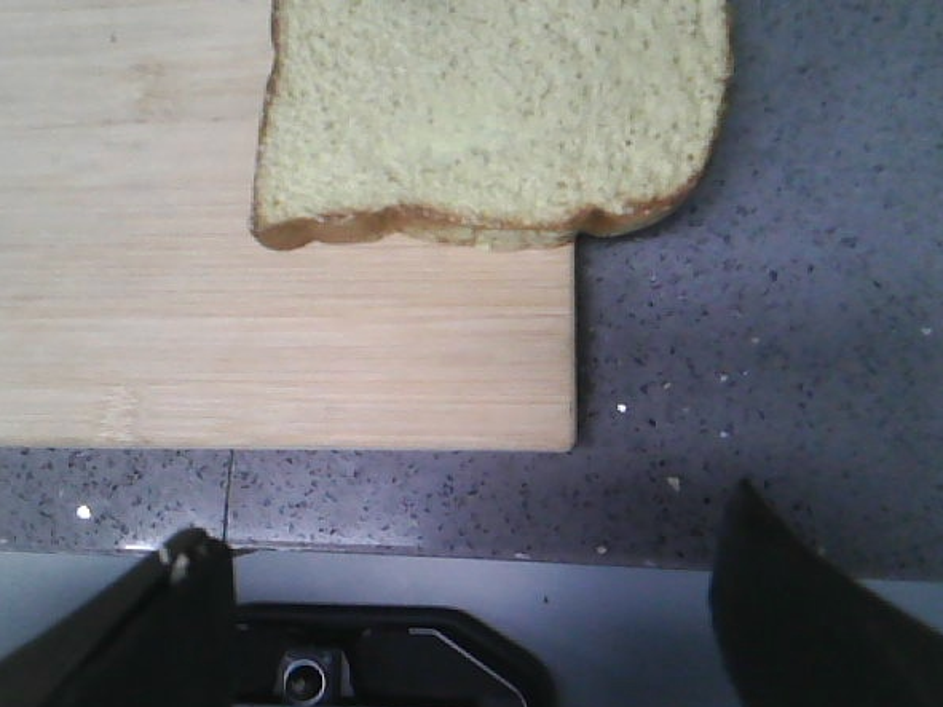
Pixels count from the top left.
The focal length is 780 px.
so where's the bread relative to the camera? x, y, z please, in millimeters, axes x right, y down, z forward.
(14, -73, 237)
